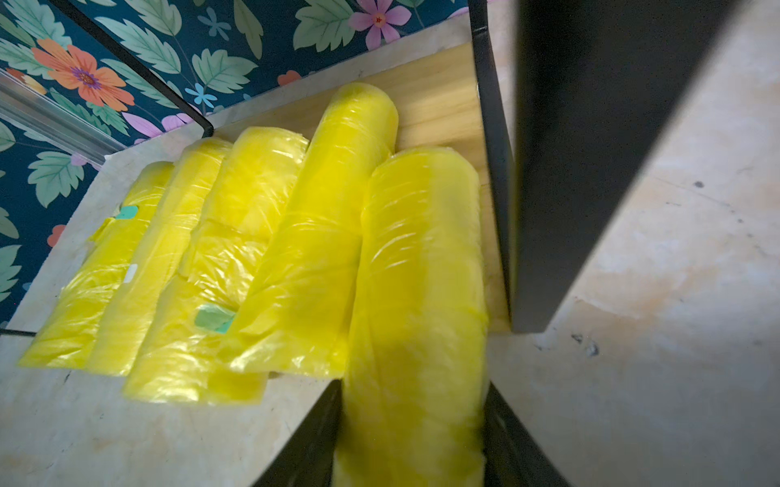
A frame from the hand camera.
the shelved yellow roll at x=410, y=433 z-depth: 73 mm
